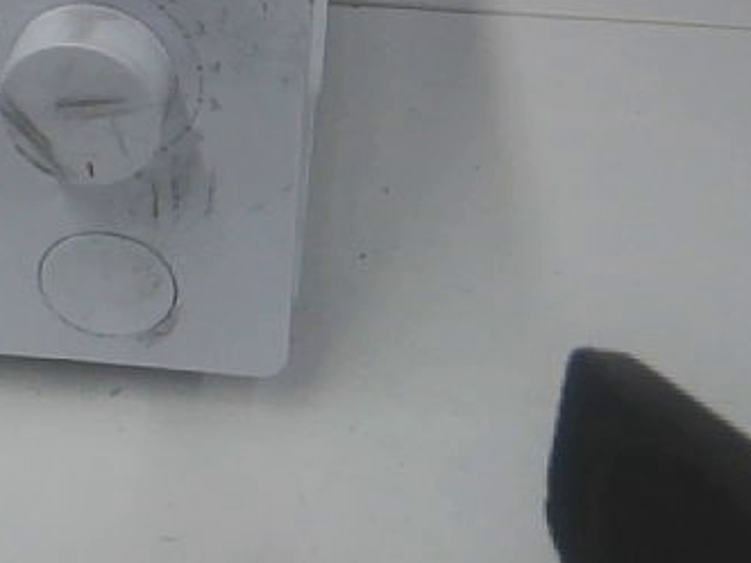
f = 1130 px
- With an aperture of 6 cm, is the gripper too narrow for the round button?
A) No
B) Yes
- A)
- Is the gripper opening of 7 cm wide enough to fit around the timer knob?
A) No
B) Yes
- B)
- Considering only the image's vertical axis, to reach the round button, which way does the timer knob need to move?
A) up
B) down
- B)
